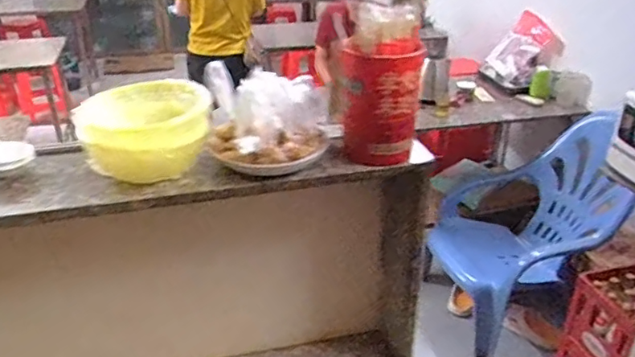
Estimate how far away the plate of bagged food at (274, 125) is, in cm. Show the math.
Endpoints: (206, 142), (330, 142)
Real size ≈ 17.4 cm
Size in the image = 330 - 206 = 124 px
Focal length ≈ 580 px
Depth = focal length · real size / size in the image = 580 · 17.4 / 124 = 81.4 cm
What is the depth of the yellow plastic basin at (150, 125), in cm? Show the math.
Endpoints: (72, 121), (210, 121)
Real size ≈ 19.4 cm
Size in the image = 210 - 72 = 138 px
Depth = focal length · real size / size in the image = 580 · 19.4 / 138 = 81.5 cm
